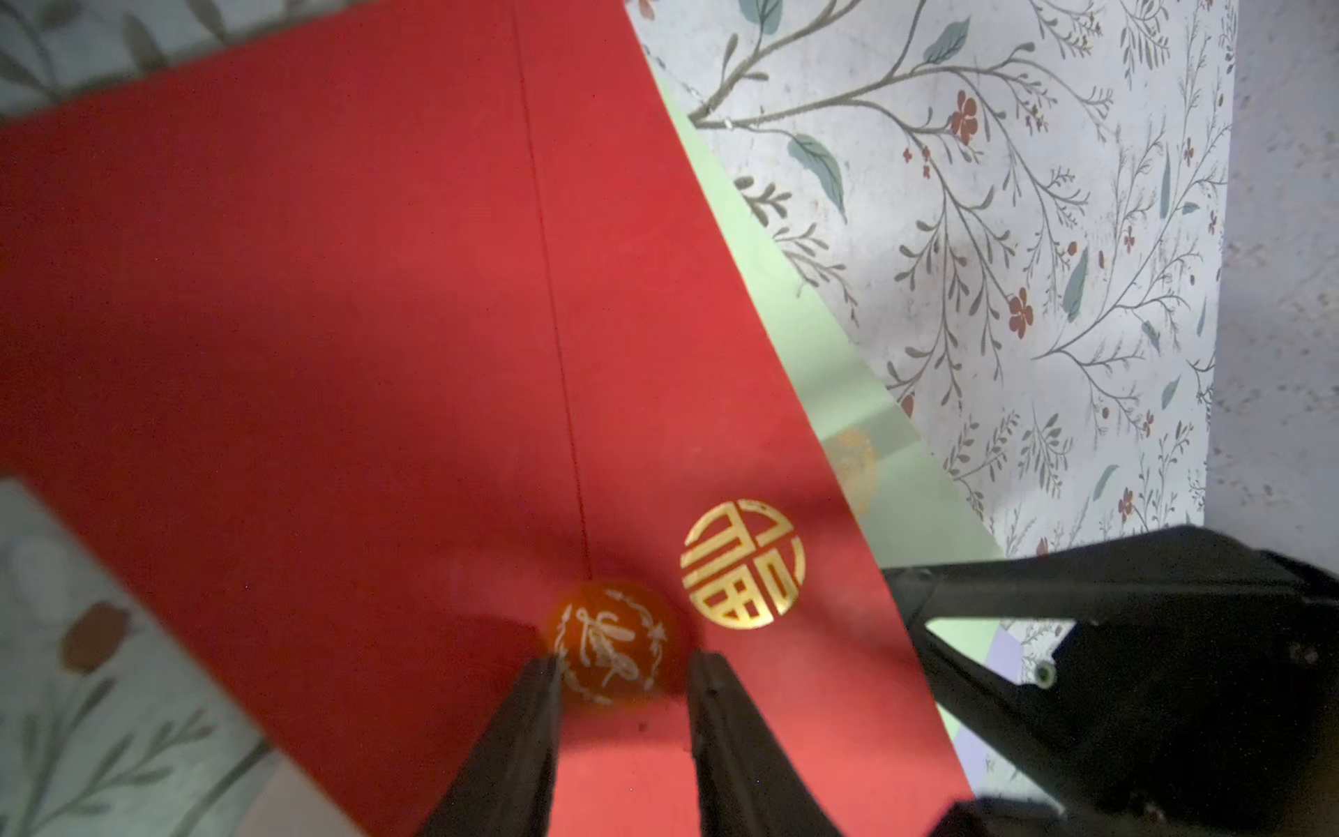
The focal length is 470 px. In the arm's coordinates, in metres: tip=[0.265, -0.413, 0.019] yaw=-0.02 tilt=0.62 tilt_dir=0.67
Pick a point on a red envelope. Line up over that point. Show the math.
Red envelope: pixel (397, 385)
Going straight down, the gripper lands at: (638, 679)
Gap right in the image ≈ -0.040 m
Gap up in the image ≈ 0.056 m
Image right, in the arm's axes = (cos(yaw), sin(yaw)) = (cos(-0.02), sin(-0.02)) = (1.000, -0.020)
Image up, in the arm's axes = (-sin(yaw), cos(yaw)) = (0.020, 1.000)
Move = gap right × image right + gap up × image up = -0.040 × (1.000, -0.020) + 0.056 × (0.020, 1.000) = (-0.039, 0.057) m
Goal = tip + move = (0.265, -0.413) + (-0.039, 0.057) = (0.226, -0.356) m
Length of the move = √((-0.039)² + 0.057²) = 0.069 m
Lined up to begin with (within 0.02 m)? 0.069 ≥ 0.02, so no
